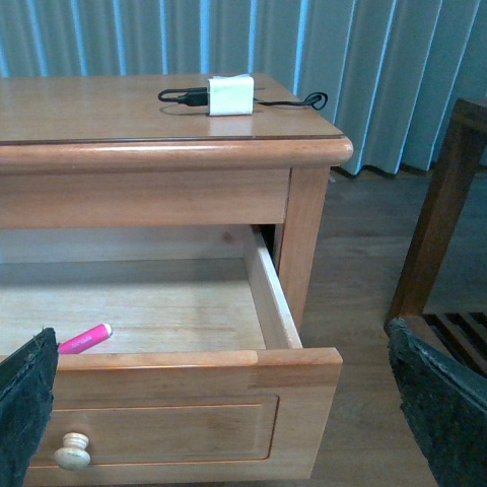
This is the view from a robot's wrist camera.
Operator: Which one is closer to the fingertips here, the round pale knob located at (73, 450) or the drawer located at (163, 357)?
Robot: drawer
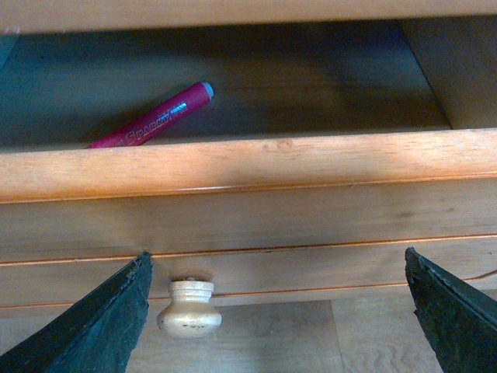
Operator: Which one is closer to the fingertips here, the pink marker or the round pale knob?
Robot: round pale knob
